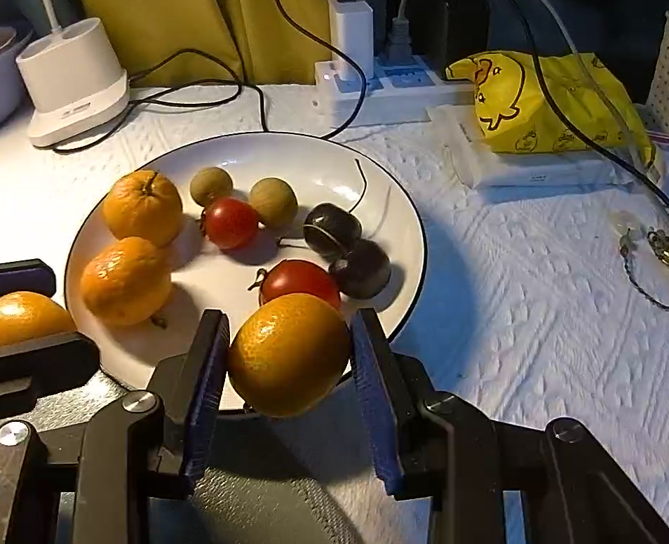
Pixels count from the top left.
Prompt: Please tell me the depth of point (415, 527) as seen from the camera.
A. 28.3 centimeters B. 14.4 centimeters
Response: B

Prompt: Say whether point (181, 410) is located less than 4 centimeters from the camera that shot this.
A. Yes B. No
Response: B

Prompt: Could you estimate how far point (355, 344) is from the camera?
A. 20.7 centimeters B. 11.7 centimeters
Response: B

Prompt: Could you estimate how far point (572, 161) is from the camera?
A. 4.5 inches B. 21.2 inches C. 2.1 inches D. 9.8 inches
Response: D

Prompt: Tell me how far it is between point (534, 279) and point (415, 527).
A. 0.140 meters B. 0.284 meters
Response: A

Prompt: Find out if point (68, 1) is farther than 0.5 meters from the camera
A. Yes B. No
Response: B

